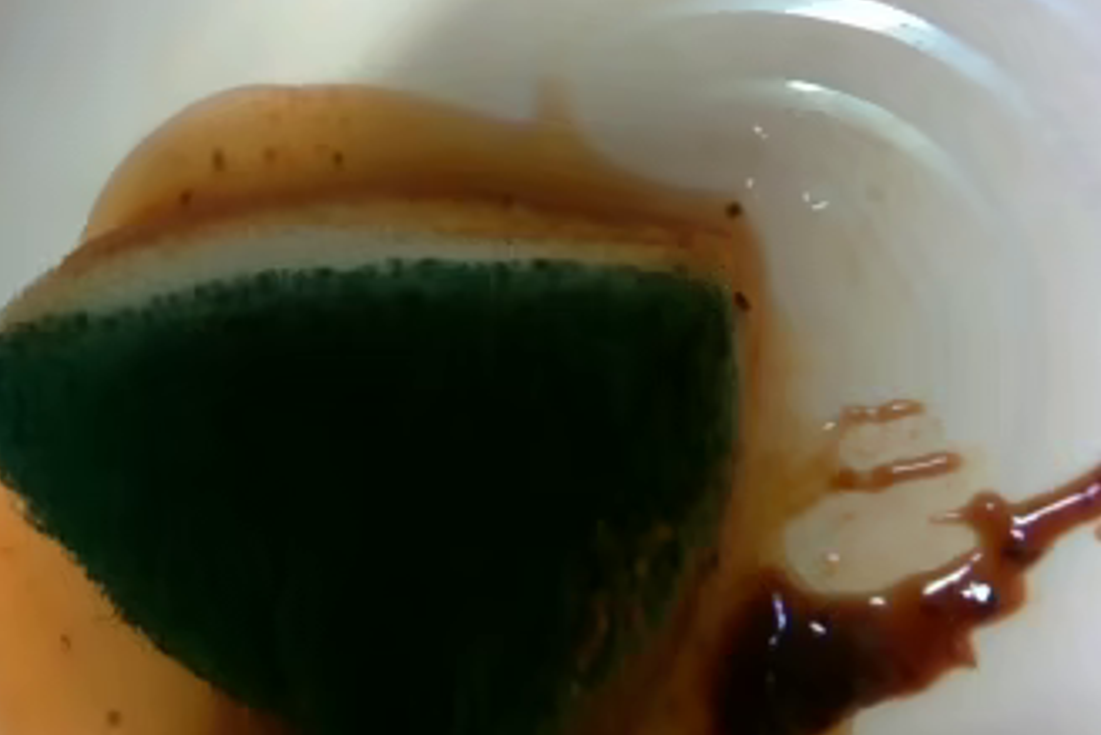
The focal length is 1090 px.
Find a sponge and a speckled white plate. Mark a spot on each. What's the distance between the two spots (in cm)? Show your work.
Sponge: at (354, 417), depth: about 7.1 cm
Speckled white plate: at (1055, 41), depth: about 8.2 cm
Difference in the image plane: about 6.0 cm
Depth difference = 8.2 - 7.1 = 1.1 cm
Straight-line distance = sqrt(difference in the image plane^2 + depth difference^2) = sqrt(6.0^2 + 1.1^2) = 6.1 cm
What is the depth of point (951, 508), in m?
0.089
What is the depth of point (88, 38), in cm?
9.6
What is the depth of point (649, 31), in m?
0.087
